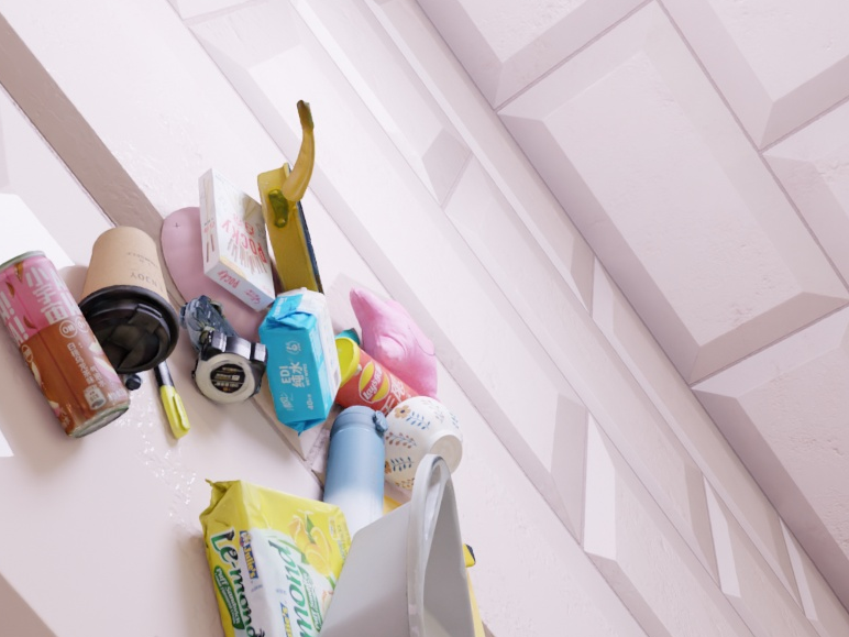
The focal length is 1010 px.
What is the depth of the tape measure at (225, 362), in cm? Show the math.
Edges: (238, 336), (219, 404)
Real size parallel to the image plane ≈ 6.9 cm
Size in the image = √((238 - 219)² + (404 - 336)²) = 71 px
Distance from the camera = focal length × real size / size in the image = 1010 × 6.9 / 71 = 98.2 cm
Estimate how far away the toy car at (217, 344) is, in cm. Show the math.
Edges: (214, 301), (214, 402)
Real size parallel to the image plane ≈ 10.3 cm
Size in the image = 402 - 301 = 101 px
Distance from the camera = focal length × real size / size in the image = 1010 × 10.3 / 101 = 103.0 cm
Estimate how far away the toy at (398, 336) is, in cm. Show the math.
Edges: (349, 294), (437, 383)
Real size parallel to the image plane ≈ 16.6 cm
Size in the image = √((437 - 349)² + (383 - 294)²) = 125 px
Distance from the camera = focal length × real size / size in the image = 1010 × 16.6 / 125 = 134.1 cm
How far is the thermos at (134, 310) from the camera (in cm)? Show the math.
Edges: (105, 230), (146, 371)
Real size parallel to the image plane ≈ 13.0 cm
Size in the image = √((146 - 105)² + (371 - 230)²) = 147 px
Distance from the camera = focal length × real size / size in the image = 1010 × 13.0 / 147 = 89.3 cm
